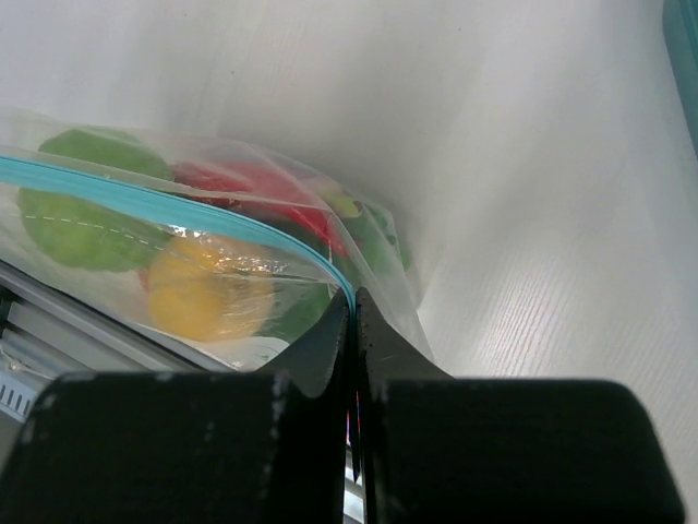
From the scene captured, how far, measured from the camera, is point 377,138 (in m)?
0.340

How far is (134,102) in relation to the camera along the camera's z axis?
15.26 inches

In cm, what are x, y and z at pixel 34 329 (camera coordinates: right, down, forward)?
(-31.9, 6.4, 42.1)

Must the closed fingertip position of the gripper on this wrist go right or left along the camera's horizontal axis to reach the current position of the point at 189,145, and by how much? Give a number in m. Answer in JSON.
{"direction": "left", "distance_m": 0.141}

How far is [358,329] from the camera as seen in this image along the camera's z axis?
10.9 centimetres

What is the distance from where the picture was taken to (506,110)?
318 mm

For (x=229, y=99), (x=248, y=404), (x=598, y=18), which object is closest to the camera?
(x=248, y=404)

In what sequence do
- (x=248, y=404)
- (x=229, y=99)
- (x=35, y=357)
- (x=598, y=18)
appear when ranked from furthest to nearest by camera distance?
(x=35, y=357) → (x=229, y=99) → (x=598, y=18) → (x=248, y=404)

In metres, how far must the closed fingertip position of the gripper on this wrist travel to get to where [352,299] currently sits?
0.016

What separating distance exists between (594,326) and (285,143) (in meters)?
0.281

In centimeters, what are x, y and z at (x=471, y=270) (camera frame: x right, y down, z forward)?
(9.1, 0.4, 32.8)

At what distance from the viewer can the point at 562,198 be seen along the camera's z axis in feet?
1.024

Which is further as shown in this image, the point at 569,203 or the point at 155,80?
the point at 155,80

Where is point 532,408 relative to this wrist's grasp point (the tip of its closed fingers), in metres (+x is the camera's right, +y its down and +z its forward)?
(0.015, -0.006, -0.117)

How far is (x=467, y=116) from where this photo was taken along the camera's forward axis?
1.064 feet

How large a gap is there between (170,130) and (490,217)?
0.286 meters

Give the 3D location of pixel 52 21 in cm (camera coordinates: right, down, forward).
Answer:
(-28.8, -23.3, 40.4)

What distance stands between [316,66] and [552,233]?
22.8 centimetres

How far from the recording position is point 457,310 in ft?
1.089

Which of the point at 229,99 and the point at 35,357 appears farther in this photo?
the point at 35,357

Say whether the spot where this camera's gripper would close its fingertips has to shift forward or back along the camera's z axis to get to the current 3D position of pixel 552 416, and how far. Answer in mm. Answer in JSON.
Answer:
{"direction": "back", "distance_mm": 117}

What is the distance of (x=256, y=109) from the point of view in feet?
1.186

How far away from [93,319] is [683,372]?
1.631 ft

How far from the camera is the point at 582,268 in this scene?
1.021ft

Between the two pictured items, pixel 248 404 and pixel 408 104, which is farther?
pixel 408 104

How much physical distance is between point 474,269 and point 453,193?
0.198 feet

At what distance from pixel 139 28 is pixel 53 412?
0.451m
